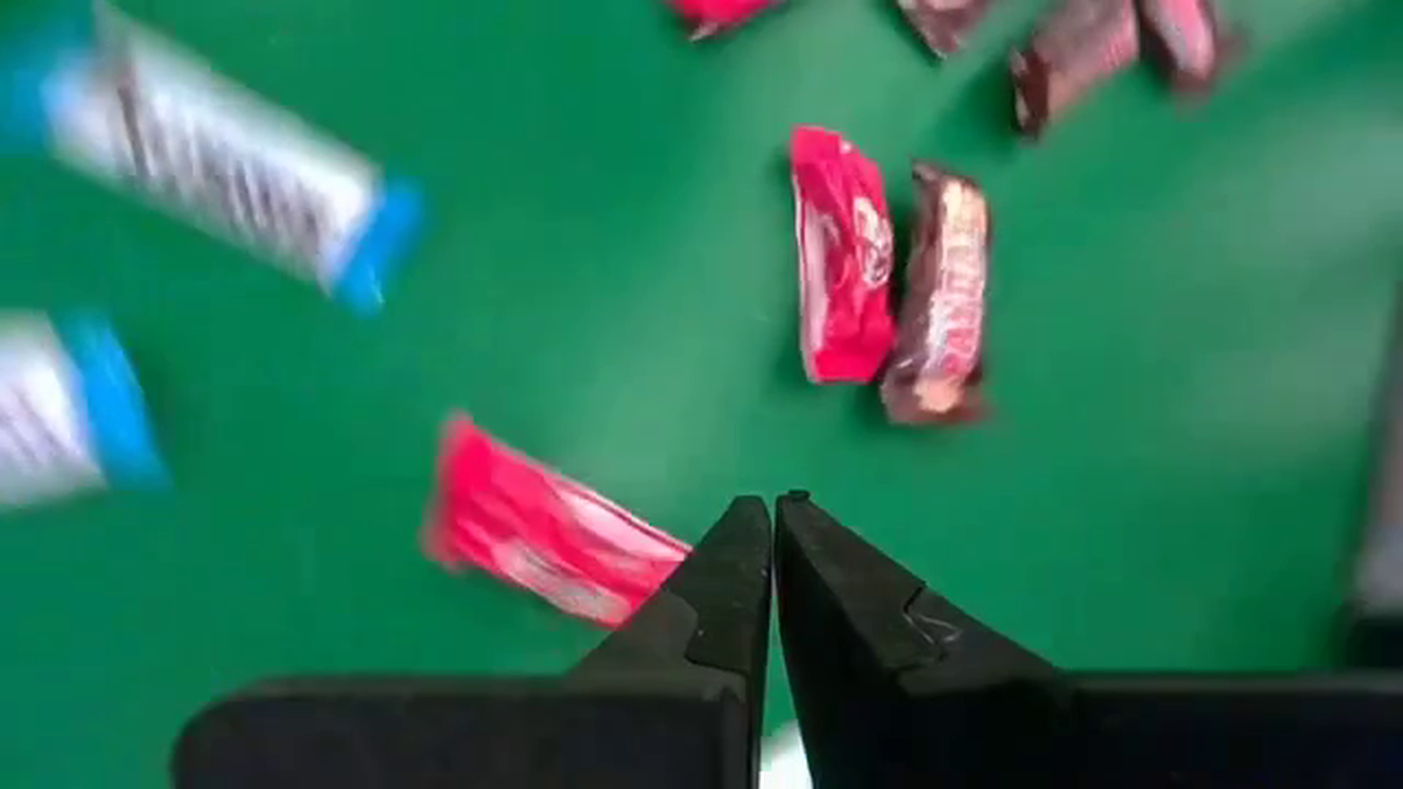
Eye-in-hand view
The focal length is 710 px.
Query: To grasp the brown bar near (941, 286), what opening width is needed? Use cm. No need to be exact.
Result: Just about 3 cm.
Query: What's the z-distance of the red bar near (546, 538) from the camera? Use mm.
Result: 185 mm.
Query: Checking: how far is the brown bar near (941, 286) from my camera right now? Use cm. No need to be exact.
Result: Looks like 23 cm.
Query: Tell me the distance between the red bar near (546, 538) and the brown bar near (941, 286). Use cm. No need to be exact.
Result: Looks like 15 cm.
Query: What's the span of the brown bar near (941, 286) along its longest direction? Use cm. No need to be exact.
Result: Looks like 9 cm.
